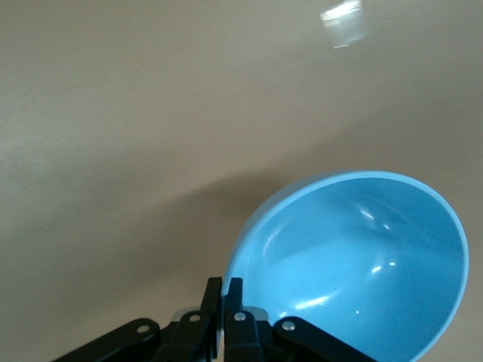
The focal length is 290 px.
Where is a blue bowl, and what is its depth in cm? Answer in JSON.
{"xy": [358, 253], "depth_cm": 17.7}
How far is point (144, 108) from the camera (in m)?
0.223
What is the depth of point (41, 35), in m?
0.201
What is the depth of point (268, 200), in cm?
15.3
